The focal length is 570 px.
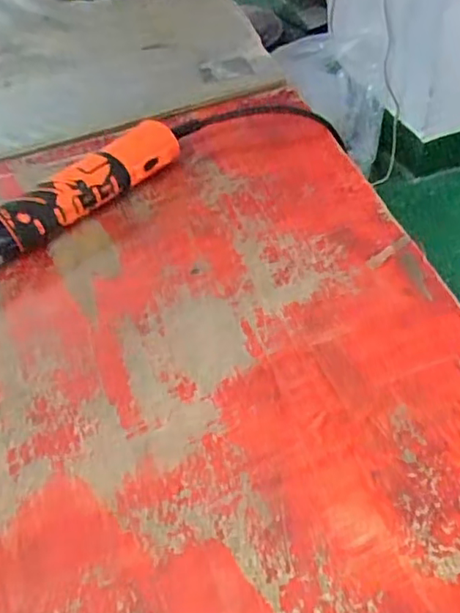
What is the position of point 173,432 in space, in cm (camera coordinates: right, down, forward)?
(-3.7, 8.6, 38.8)

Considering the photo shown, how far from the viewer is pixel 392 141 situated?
1.67 meters

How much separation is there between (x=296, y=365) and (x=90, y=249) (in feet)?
0.72

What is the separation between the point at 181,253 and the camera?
0.50m

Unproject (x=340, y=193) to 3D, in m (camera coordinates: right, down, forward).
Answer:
(0.103, -0.102, 0.531)

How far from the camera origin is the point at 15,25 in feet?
2.67

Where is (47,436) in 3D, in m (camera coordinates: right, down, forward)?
(-0.124, 0.090, 0.399)

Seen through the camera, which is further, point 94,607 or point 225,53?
point 225,53

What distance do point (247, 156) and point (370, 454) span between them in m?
0.34

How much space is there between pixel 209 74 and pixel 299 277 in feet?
1.10

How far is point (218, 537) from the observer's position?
33.5cm

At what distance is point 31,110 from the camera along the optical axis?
0.71 metres

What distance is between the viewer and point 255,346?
0.43 metres

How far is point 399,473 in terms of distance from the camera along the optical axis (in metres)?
0.35

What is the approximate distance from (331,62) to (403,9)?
0.895 ft

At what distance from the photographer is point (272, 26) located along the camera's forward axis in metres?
2.23

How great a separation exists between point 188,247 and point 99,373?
0.14 meters

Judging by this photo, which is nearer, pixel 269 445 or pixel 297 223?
pixel 269 445

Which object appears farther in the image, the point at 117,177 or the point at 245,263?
the point at 117,177

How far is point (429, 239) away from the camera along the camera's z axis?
5.611 feet

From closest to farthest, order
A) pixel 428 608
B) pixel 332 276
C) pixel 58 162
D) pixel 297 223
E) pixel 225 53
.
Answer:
pixel 428 608, pixel 332 276, pixel 297 223, pixel 58 162, pixel 225 53

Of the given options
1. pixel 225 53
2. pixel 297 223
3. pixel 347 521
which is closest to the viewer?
pixel 347 521

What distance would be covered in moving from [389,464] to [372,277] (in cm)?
16.4
